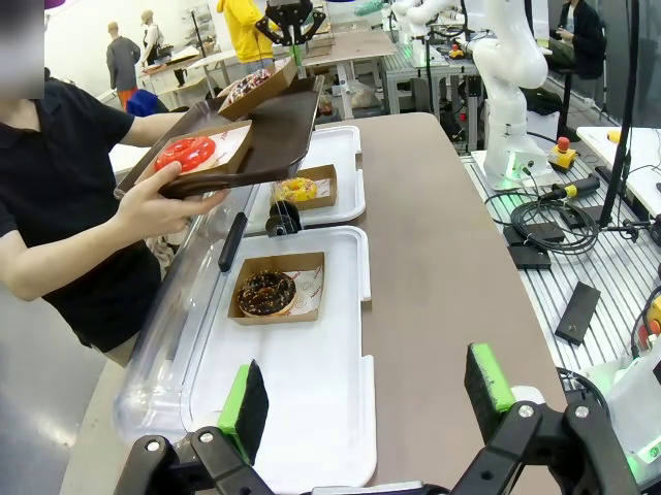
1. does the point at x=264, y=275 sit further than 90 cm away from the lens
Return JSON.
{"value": false}
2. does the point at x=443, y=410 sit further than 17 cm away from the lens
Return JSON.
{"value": true}
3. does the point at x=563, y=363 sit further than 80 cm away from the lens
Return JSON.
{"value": false}
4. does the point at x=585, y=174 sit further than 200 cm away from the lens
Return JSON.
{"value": false}
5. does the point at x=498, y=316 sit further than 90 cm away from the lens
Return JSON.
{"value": false}
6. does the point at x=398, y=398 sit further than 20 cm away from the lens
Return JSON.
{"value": true}
